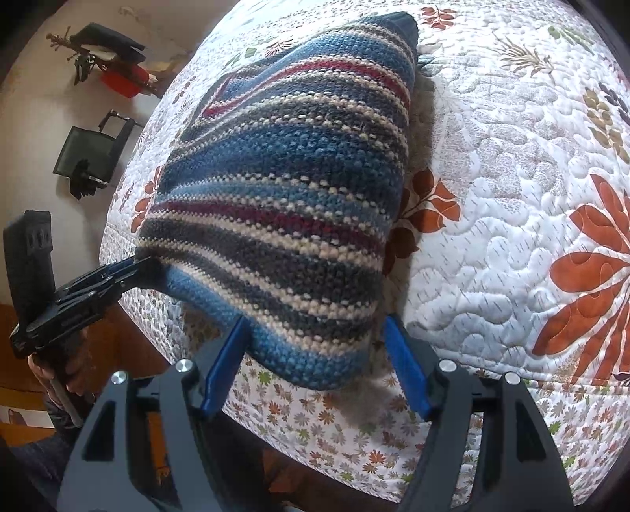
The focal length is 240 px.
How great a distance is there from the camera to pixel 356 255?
10.7 centimetres

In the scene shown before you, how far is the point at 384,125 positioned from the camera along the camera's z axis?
0.347 feet

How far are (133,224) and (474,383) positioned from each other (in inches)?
21.37

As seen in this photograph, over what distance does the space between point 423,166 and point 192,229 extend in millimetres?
173

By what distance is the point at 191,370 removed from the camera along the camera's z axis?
0.07 m

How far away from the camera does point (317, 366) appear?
0.10 m

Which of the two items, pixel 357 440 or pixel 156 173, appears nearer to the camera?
pixel 357 440

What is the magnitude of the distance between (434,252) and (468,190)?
51 mm

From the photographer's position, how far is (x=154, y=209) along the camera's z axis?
0.603ft

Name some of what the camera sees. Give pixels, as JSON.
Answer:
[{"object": "floor", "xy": [36, 98]}]

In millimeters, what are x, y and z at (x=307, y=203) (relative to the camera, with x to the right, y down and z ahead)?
(-4, -25, 104)

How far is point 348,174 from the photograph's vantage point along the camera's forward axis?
0.10 m

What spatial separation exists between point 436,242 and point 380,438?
148 millimetres

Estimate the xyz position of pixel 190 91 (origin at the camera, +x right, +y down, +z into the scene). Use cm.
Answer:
(-29.8, -40.1, 41.7)

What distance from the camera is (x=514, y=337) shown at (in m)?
0.11

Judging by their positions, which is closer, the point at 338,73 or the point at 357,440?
the point at 338,73

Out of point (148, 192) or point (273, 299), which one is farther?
point (148, 192)

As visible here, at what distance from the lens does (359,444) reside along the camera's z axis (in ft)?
0.48
